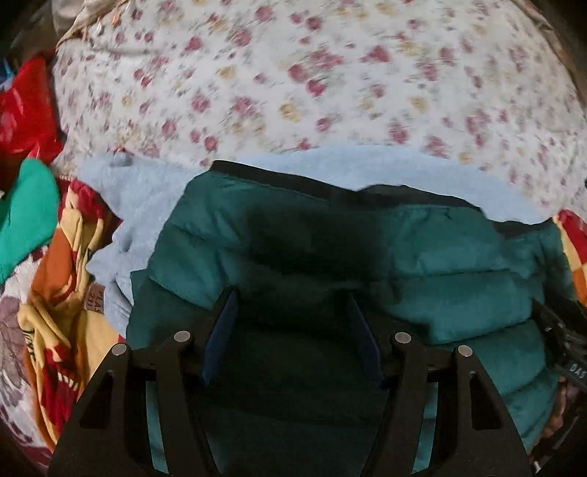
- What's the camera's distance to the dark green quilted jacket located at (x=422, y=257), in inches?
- Approximately 4.4 inches
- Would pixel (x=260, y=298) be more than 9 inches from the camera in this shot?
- No
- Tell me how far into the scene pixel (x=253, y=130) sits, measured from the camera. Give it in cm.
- Approximately 25.0 centimetres
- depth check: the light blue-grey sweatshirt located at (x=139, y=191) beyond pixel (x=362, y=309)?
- Yes
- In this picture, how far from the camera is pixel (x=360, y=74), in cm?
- Approximately 21.3 centimetres
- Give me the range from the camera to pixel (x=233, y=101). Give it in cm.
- Approximately 23.9 centimetres
